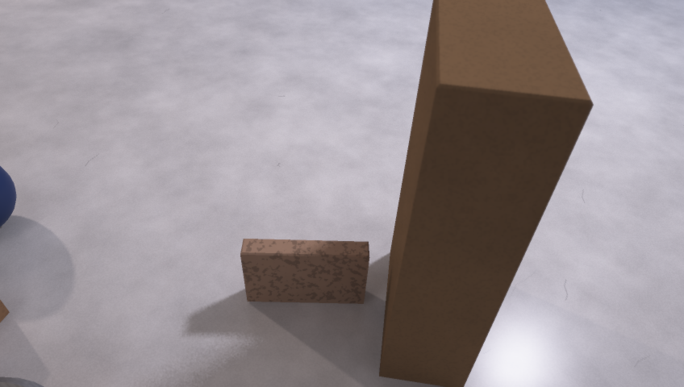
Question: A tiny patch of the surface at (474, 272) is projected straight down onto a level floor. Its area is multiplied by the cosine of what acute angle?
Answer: 90 degrees

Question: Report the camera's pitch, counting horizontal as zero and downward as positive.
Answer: 42 degrees

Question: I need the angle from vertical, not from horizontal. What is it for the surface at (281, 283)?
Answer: 0 degrees

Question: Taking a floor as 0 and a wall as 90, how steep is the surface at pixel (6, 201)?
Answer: 87 degrees

